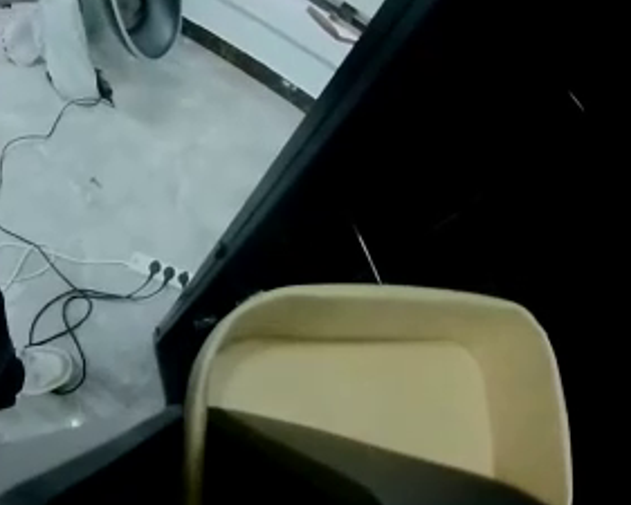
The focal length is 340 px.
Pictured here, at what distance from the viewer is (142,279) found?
2.672ft

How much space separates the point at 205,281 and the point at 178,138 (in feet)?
2.797

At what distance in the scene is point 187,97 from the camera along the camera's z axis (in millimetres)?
1213

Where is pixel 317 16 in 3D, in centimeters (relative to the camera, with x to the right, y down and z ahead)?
(7.1, -102.4, 135.4)

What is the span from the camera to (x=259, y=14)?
4.248 ft

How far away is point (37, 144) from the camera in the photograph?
777 mm

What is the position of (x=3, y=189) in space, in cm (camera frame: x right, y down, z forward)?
(-84.9, -18.1, 66.6)

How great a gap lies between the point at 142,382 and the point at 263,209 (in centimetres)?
63.5

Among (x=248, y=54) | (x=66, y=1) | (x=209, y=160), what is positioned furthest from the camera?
(x=248, y=54)

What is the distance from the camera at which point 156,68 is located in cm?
120.3

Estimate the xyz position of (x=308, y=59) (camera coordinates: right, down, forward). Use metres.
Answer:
(0.012, -0.834, 1.393)

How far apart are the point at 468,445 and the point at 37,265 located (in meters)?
0.911

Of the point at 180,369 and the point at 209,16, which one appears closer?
the point at 180,369

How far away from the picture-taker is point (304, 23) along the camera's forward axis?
52.76 inches

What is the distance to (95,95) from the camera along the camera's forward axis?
94.1 centimetres

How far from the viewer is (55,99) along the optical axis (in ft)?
2.866

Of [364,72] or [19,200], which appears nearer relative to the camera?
[364,72]

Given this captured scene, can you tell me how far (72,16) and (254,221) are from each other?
0.876 meters

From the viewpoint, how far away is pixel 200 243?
3.162ft

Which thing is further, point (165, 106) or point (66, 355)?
point (165, 106)

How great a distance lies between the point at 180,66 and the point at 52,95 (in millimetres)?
589

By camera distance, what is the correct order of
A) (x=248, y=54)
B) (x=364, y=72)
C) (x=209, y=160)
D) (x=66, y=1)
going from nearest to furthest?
(x=364, y=72), (x=66, y=1), (x=209, y=160), (x=248, y=54)

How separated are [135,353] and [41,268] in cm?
33.5
